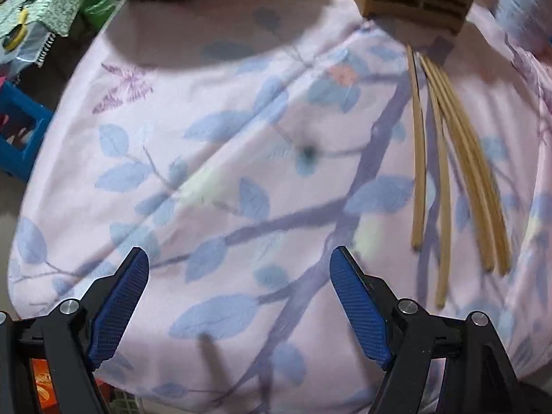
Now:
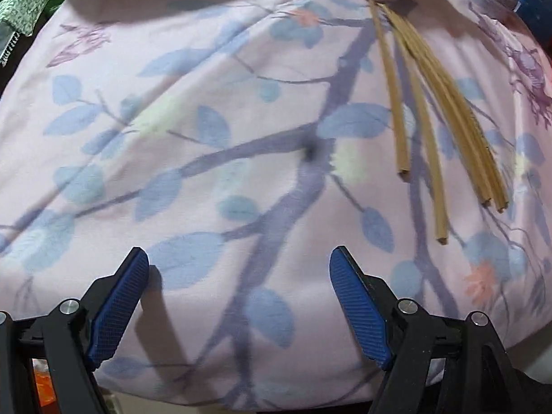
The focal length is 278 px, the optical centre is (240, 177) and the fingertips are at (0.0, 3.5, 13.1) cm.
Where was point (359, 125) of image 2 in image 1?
[384, 200]
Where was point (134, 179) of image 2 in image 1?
[184, 244]
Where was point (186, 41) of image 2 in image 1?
[226, 101]
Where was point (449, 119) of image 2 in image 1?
[468, 186]
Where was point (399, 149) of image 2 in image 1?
[416, 223]
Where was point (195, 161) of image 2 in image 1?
[237, 232]
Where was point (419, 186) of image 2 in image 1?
[429, 257]
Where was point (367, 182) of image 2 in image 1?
[382, 255]
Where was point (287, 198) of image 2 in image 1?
[312, 269]
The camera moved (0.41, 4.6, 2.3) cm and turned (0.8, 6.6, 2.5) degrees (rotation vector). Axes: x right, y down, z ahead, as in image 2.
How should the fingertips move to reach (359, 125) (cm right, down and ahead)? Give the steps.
Match in image 1: (384, 200)
Lens distortion: too large to triangulate
Depth by eye ≈ 15.8 cm
Right of the camera ≈ 7.4 cm
Down from the camera ≈ -3.2 cm
From the fingertips = (right, down, depth) - fingertips = (7.4, -3.2, 15.8) - (0.0, 3.5, 13.1) = (7.4, -6.7, 2.7) cm
Between the fingers? no
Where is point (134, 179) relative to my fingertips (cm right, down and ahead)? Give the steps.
Match in image 1: (184, 244)
Lens distortion: small
With the camera's turn undone = (184, 244) rotated by (-0.8, -6.6, -2.5) degrees = (153, 253)
Disparity in y = 253 - 179 = 74 px
Pixels from centre = 253 - 177 = 76 px
Depth = (focal length · move down - pixels from centre · move ahead) / disparity = (278 · 4.6 - 76 · 2.3) / 74 = (1278.8 - 174.8) / 74 = 1104 / 74 = 14.9 cm
Right of the camera ≈ -6.0 cm
Down from the camera ≈ 0.1 cm
From the fingertips = (right, down, depth) - fingertips = (-6.0, 0.1, 14.9) - (0.0, 3.5, 13.1) = (-6.0, -3.4, 1.8) cm
Between the fingers? no
